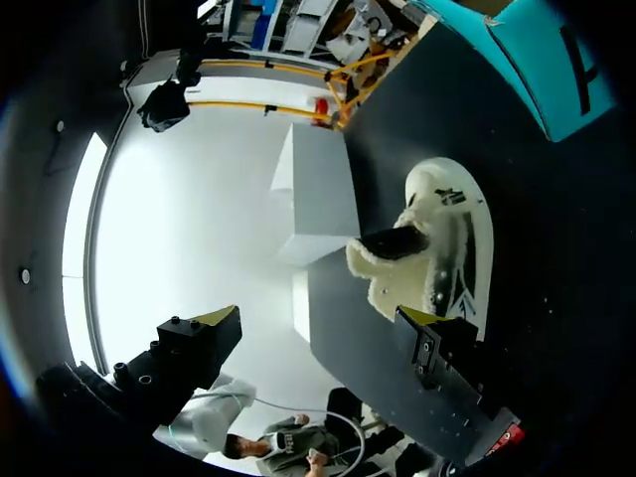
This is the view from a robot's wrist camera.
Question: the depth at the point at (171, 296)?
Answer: 4.1 feet

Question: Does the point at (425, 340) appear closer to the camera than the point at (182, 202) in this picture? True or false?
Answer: true

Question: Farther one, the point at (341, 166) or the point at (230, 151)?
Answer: the point at (230, 151)

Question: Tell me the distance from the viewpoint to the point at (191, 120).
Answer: 5.1 feet

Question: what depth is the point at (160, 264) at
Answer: 4.2 feet

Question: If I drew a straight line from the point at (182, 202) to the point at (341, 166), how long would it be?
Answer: 4.9 feet

